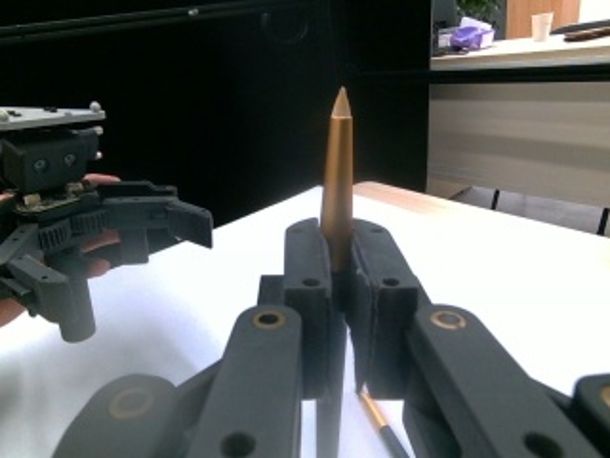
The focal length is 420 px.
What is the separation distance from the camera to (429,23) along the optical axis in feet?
4.067

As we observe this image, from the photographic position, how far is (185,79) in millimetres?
1341

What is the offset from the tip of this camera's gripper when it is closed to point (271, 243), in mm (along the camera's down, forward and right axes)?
(11, 399, -48)

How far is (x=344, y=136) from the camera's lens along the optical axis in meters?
0.094

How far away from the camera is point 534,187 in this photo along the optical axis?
1.525m

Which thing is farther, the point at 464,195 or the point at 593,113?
the point at 464,195

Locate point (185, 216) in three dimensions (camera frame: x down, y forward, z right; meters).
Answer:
(-0.008, 0.273, -0.079)

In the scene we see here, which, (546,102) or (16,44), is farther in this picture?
(546,102)

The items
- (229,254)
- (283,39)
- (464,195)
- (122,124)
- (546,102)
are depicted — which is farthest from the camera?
(464,195)

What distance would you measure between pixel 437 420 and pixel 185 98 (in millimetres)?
1426

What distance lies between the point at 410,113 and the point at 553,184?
1.900ft

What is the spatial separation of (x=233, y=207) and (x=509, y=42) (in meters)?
1.360

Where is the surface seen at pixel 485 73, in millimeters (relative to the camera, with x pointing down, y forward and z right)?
(-427, 1141, 494)

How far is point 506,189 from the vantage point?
5.300 feet

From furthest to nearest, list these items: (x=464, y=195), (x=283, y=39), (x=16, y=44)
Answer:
(x=464, y=195) → (x=283, y=39) → (x=16, y=44)

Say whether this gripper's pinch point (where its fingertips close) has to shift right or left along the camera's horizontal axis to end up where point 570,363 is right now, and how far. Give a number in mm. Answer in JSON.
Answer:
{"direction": "right", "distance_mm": 172}

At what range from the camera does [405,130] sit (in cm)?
141.2

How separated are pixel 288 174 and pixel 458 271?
52.16 inches

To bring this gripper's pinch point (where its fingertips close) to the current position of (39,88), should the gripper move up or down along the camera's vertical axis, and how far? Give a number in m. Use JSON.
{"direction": "up", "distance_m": 0.389}

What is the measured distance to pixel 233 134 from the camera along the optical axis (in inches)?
58.65

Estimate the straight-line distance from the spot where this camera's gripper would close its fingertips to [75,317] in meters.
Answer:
0.250

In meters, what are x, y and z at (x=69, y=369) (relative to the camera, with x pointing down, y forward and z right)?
(0.120, 0.348, -0.201)

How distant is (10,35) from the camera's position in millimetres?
1036

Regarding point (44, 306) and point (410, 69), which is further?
point (410, 69)

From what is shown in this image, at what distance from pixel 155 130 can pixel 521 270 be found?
1.195 m

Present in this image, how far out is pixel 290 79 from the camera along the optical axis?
159.9 cm

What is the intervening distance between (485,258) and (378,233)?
0.350m
